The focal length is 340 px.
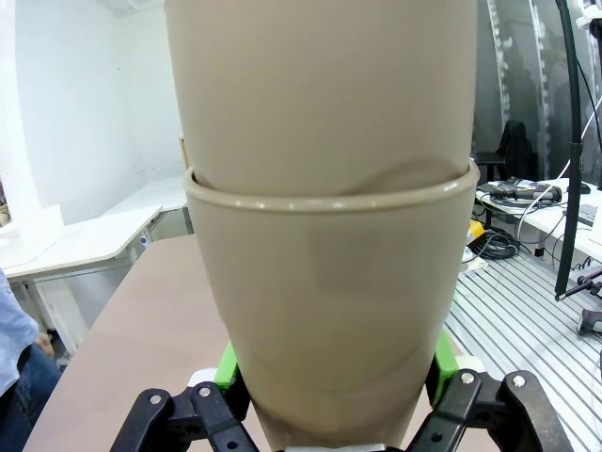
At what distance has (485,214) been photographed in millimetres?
1128

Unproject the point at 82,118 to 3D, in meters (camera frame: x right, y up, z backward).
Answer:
(-1.626, 0.842, -2.057)

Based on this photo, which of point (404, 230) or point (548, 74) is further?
point (548, 74)

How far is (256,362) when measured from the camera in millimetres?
82

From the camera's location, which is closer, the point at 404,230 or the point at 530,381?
the point at 404,230

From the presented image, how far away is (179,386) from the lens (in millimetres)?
407

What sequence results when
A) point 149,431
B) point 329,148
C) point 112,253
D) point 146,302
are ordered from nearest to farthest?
point 329,148 < point 149,431 < point 146,302 < point 112,253

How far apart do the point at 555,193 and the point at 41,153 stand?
2.504m

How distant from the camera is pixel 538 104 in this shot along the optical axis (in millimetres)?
2454

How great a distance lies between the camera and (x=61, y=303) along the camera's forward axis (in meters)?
1.752

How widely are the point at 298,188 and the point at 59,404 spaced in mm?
540

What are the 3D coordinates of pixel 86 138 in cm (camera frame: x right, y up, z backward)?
(-159.7, 68.8, -210.3)

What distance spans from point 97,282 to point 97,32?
213.0 centimetres

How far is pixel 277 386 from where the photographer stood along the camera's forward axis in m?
0.083

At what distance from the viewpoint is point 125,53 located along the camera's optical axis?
2.710 meters

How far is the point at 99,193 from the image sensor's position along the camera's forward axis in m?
2.266

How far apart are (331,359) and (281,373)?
0.015 meters

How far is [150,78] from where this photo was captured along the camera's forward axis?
2895mm

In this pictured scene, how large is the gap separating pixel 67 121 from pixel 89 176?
453 mm

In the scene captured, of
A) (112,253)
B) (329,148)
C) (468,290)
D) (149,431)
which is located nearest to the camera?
(329,148)

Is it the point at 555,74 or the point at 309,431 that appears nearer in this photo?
the point at 309,431

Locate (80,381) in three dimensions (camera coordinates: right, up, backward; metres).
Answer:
(-0.345, -0.233, -0.415)

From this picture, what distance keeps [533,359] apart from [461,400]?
602 mm
